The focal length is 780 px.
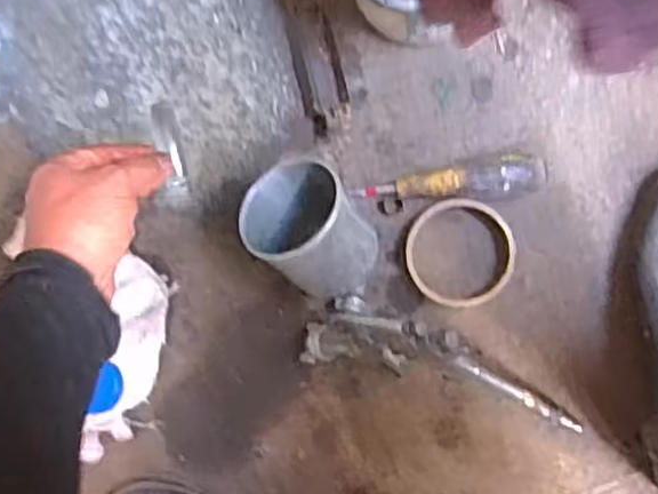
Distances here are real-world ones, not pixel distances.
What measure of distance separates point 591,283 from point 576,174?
0.087 meters

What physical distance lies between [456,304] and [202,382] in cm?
22.5

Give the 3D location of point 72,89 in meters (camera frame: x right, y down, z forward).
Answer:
(-0.223, -0.136, 0.672)

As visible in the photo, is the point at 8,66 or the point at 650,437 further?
the point at 8,66

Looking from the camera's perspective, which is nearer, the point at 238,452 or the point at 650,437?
the point at 650,437

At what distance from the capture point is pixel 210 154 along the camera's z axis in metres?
0.662

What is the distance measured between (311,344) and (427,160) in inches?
6.98

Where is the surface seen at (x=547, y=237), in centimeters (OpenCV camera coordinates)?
(17.5, -0.8, 63.8)

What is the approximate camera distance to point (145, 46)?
66.2 cm

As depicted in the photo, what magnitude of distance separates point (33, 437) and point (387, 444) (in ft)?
1.178

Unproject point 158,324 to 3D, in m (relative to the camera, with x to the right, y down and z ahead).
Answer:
(-0.145, 0.065, 0.657)

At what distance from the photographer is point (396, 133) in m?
0.649

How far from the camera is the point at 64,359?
0.382 meters

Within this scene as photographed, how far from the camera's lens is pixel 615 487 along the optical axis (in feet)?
2.090

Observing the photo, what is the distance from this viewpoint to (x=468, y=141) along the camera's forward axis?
640 millimetres

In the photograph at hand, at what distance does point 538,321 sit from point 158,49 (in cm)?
38.8

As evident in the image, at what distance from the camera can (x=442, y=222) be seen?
0.637m

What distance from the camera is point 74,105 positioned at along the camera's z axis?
26.48 inches

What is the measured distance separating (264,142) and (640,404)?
1.226ft

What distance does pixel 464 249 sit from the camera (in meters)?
0.642
